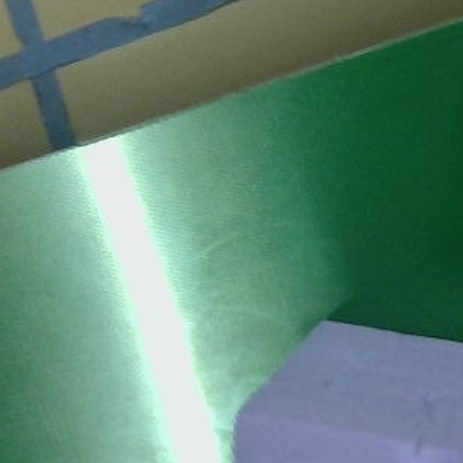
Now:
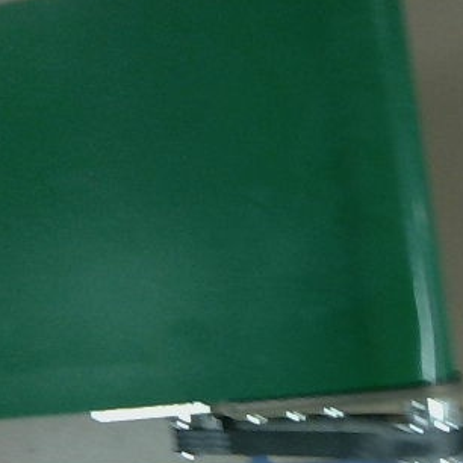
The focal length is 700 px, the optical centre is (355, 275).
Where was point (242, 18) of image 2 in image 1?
out of view
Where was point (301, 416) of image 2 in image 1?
out of view
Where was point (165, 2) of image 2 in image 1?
out of view
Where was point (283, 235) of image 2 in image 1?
out of view
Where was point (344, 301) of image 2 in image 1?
out of view
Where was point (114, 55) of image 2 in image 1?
out of view
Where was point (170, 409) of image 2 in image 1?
out of view
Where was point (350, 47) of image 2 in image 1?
out of view
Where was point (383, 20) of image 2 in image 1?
out of view
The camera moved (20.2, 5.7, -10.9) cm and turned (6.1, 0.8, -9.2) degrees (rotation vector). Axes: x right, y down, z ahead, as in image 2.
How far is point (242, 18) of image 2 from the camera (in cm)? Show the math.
In image 1: out of view, so can't triangulate
Depth by eye ≈ 23.3 cm
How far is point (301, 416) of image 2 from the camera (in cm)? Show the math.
In image 1: out of view, so can't triangulate
Depth by eye ≈ 24.9 cm
